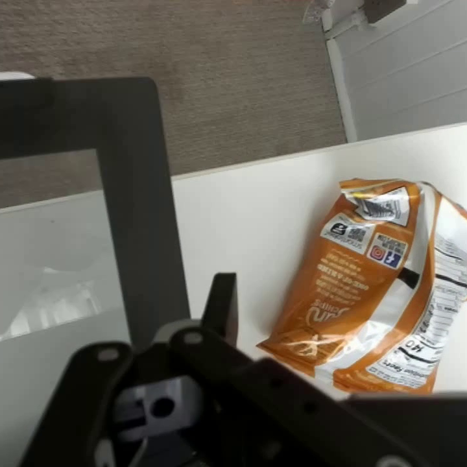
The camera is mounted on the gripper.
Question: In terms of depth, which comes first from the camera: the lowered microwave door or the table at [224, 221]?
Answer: The lowered microwave door

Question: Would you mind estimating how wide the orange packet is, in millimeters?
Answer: 96 mm

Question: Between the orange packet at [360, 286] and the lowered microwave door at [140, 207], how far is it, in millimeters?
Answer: 144 mm

